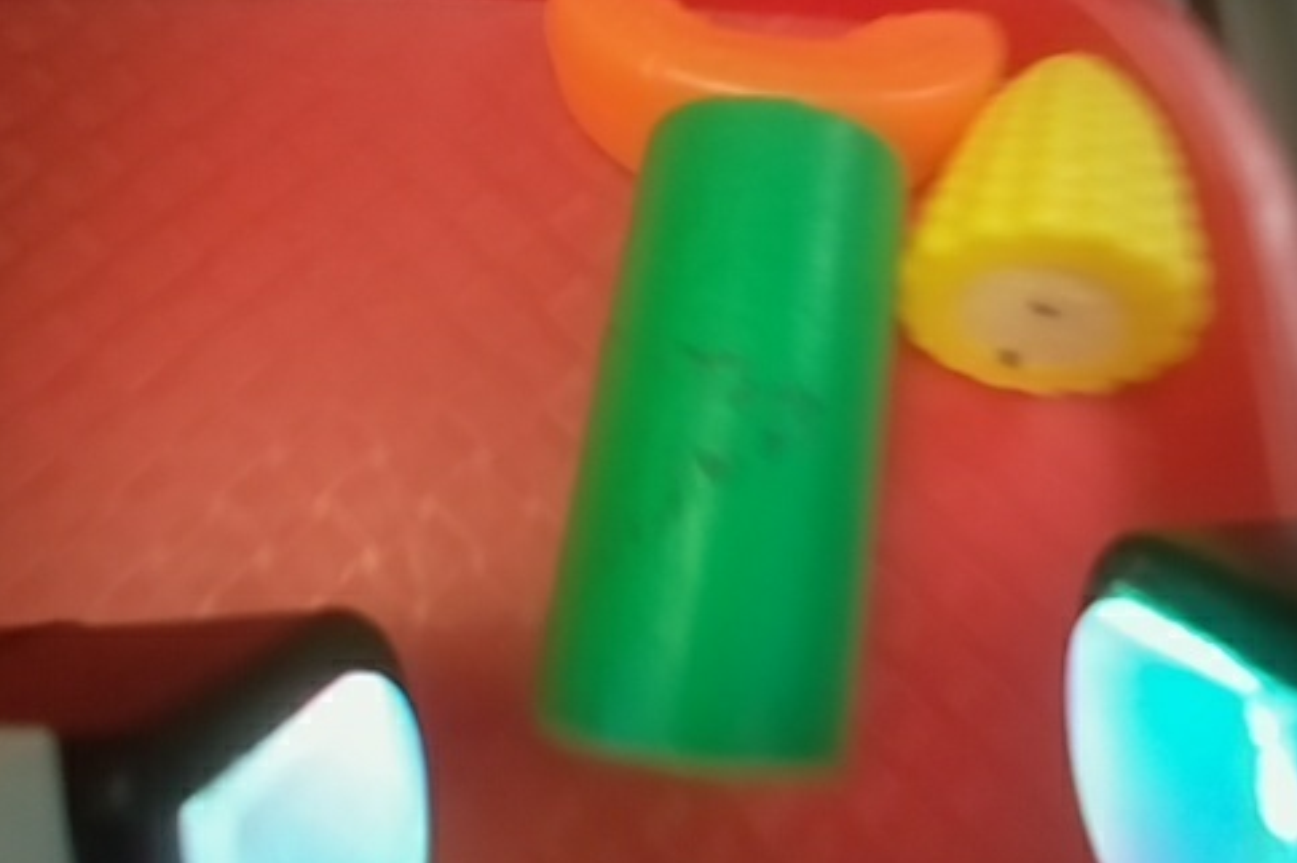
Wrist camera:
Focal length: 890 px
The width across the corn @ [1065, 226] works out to 0.032 meters.
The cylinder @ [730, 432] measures 0.028 meters across.
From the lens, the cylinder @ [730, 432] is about 0.083 meters away.
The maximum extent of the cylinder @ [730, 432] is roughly 0.067 meters.
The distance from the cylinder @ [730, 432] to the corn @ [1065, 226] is 0.040 meters.
